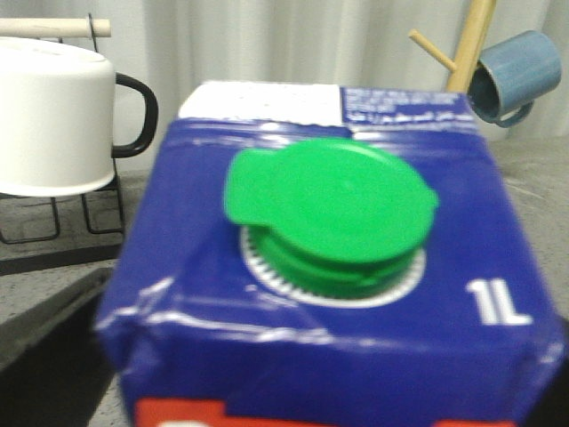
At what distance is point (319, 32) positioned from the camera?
529 millimetres

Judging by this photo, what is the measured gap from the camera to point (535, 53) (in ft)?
1.350

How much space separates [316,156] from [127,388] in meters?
0.046

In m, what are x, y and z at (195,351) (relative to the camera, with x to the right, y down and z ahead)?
(-0.013, 0.022, 0.062)

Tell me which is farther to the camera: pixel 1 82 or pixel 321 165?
pixel 1 82

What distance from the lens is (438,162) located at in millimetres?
88

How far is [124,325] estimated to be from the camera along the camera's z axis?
0.057 metres

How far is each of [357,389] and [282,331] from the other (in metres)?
0.014

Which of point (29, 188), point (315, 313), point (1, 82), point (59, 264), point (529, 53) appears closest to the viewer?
point (315, 313)

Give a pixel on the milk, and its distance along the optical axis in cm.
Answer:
(329,302), 6.5 cm

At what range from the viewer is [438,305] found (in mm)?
66

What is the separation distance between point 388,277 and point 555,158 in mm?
654

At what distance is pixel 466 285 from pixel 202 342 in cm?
4.1

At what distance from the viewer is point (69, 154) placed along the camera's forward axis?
0.946 feet

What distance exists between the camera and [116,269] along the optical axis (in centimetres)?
6.4

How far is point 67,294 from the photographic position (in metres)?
0.078

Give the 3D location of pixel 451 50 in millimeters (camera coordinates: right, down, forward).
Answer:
(220, -190, 582)

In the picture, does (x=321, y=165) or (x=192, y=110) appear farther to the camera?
(x=192, y=110)
